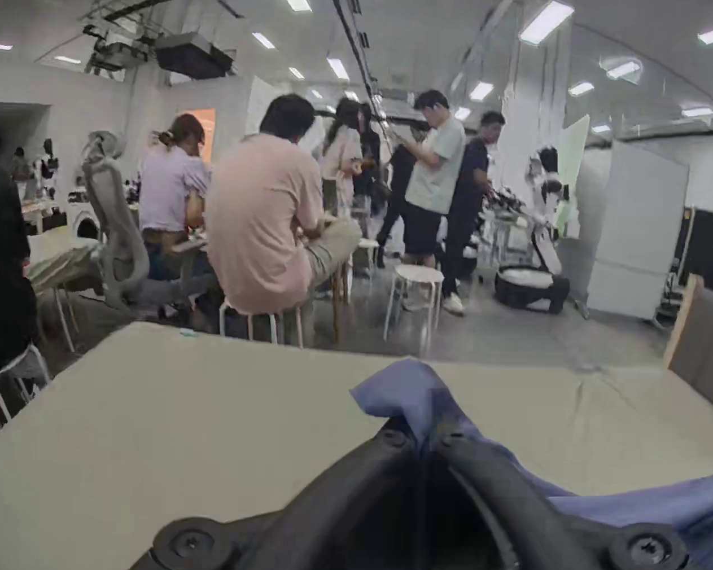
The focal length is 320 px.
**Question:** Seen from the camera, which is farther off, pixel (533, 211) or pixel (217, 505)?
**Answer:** Pixel (533, 211).

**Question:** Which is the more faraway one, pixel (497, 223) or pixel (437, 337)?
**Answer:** Pixel (497, 223).

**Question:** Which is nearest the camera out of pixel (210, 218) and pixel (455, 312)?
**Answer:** Pixel (210, 218).

